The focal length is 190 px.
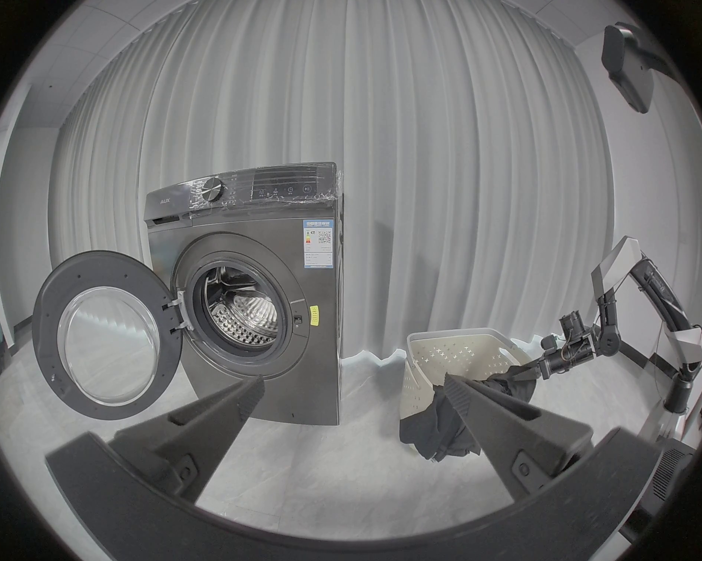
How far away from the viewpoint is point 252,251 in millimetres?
443

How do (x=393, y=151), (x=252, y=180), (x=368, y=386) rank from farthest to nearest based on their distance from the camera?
(x=368, y=386), (x=393, y=151), (x=252, y=180)

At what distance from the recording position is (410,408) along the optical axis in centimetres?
54.3

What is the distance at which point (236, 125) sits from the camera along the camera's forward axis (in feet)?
2.377

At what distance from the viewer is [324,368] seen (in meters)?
0.530

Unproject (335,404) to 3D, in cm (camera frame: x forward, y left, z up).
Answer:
(57.7, 5.3, -41.9)

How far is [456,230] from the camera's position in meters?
0.841

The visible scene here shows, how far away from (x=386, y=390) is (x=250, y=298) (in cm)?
75.6

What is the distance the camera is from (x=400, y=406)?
647 mm

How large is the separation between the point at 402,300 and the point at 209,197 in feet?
2.941

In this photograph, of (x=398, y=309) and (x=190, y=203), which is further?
(x=398, y=309)

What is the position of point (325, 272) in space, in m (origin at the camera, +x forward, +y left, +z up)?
(0.453, 0.060, 0.019)

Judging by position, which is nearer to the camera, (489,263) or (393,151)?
(393,151)

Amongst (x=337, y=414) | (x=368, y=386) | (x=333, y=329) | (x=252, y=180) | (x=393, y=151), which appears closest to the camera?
(x=252, y=180)

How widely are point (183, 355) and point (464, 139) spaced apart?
1.481 m

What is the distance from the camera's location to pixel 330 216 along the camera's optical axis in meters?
0.418

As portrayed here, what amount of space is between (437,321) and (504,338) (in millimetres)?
392

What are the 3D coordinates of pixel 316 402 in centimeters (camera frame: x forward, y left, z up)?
(57.3, 11.6, -40.8)

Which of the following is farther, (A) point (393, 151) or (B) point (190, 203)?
(A) point (393, 151)

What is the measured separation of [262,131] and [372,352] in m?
1.306

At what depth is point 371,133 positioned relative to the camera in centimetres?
75.8

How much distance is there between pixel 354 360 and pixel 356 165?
0.995 m

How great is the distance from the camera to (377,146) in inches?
30.26
